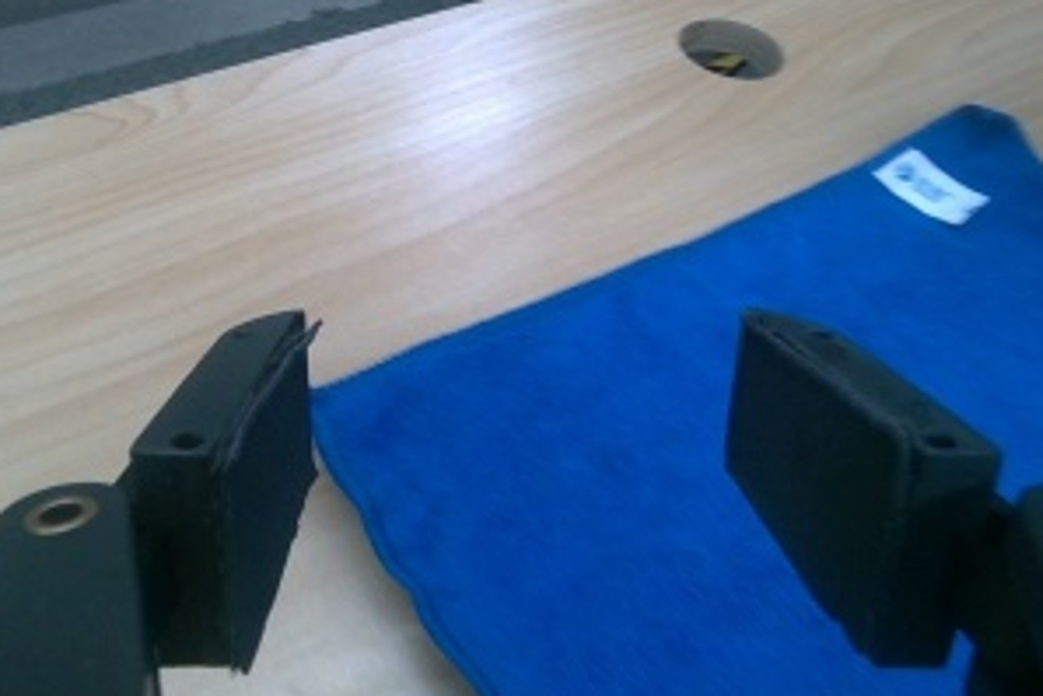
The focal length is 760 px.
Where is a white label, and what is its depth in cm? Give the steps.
Location: (911, 176)
Edge pixels: (890, 162), (971, 216)
Span in the image = √((971 - 890)² + (216 - 162)²) = 97 px
True span ≈ 3.5 cm
Depth = focal length × true span / span in the image = 760 × 3.5 / 97 = 27.4 cm
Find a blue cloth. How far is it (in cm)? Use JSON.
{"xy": [519, 442], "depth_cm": 21.6}
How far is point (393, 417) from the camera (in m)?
0.217
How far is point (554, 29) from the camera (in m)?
0.355
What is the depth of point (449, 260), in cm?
26.1
